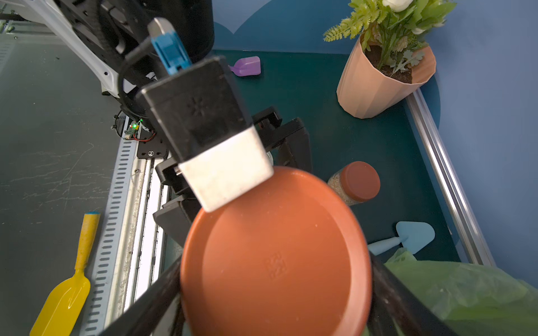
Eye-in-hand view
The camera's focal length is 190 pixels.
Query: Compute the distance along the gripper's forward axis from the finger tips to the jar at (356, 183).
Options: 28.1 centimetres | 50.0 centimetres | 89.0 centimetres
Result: 28.1 centimetres
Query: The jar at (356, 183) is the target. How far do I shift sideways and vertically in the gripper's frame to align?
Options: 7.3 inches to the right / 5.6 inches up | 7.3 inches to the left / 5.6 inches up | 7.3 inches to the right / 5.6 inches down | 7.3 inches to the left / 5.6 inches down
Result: 7.3 inches to the right / 5.6 inches down
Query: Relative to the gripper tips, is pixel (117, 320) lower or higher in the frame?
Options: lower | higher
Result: lower
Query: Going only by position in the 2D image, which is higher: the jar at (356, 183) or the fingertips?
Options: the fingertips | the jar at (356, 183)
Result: the jar at (356, 183)
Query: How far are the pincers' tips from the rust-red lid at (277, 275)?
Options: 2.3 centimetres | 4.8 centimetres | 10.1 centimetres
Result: 2.3 centimetres
